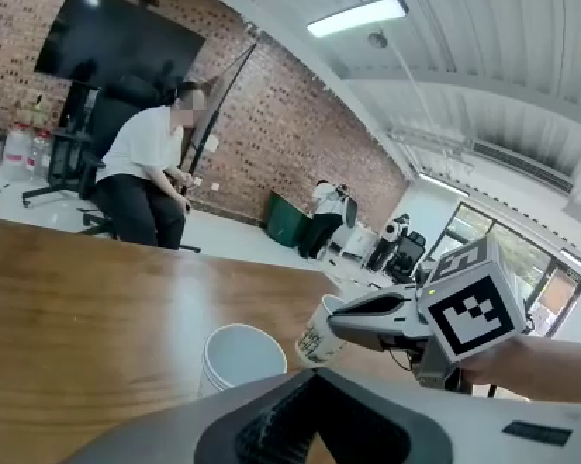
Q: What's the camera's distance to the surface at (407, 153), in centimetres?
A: Its depth is about 421.2 cm.
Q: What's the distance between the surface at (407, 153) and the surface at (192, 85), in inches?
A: They're about 176.5 in apart.
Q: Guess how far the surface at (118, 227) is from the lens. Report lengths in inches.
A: I'd estimate 40.2 in.
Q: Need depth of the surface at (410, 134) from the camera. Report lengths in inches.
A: Roughly 136.7 in from the viewpoint.
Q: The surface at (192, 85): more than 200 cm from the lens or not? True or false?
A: false
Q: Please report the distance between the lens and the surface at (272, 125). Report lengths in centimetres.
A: Depth: 282.4 cm.
